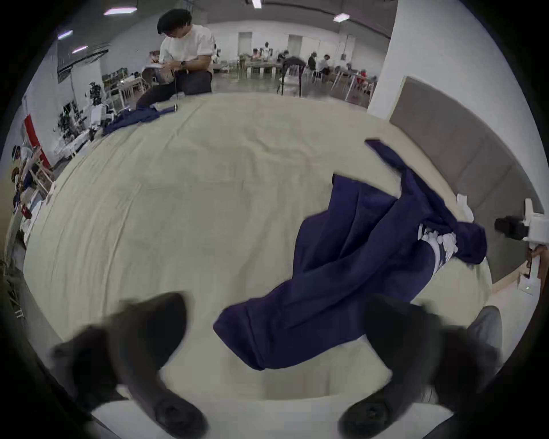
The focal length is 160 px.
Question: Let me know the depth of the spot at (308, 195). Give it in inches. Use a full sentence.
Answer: In camera coordinates, the spot at (308, 195) has a depth of 11.3 inches.

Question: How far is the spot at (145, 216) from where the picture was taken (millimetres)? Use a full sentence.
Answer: In camera coordinates, the spot at (145, 216) has a depth of 226 millimetres.

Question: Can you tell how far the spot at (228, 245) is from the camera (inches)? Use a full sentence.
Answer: In this image, the depth of the spot at (228, 245) is roughly 8.6 inches.

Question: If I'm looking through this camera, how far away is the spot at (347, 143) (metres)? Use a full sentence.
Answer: From the lens, the spot at (347, 143) is about 0.436 metres away.

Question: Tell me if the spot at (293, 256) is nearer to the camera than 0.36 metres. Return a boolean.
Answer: True

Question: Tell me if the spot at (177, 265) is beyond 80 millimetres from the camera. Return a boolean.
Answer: True

